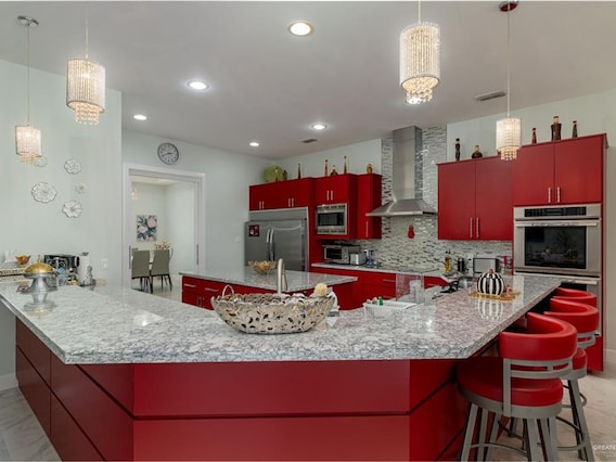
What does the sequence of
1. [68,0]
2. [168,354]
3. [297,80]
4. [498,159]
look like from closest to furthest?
[168,354]
[68,0]
[297,80]
[498,159]

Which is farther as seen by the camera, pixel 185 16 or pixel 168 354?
pixel 185 16

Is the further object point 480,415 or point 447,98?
point 447,98

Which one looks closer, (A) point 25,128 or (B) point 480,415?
(B) point 480,415

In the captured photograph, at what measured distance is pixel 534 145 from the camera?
3770 mm

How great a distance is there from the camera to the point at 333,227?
5.66 metres

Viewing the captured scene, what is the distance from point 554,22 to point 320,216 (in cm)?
382

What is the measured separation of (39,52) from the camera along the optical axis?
2934 millimetres

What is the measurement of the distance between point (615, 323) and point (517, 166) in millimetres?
1849

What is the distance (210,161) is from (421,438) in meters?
5.42

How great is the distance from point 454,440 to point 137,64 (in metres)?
3.43

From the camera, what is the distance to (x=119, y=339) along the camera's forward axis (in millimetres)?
1264

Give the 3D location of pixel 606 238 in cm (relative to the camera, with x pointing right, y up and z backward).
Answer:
(301, -7, -377)

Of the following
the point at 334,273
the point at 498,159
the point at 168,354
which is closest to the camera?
the point at 168,354

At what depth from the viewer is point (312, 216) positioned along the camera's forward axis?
19.3ft

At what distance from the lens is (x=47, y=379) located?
7.45 feet

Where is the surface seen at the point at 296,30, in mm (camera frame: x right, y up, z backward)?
(-79, 1387, -2600)

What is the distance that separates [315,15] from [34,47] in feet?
7.14

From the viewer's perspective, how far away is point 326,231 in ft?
18.9

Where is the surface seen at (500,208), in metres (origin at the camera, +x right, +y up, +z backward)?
(2.13, 0.25, -4.14)

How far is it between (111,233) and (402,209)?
3428mm

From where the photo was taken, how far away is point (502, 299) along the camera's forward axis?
222 cm

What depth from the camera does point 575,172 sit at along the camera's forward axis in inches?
139
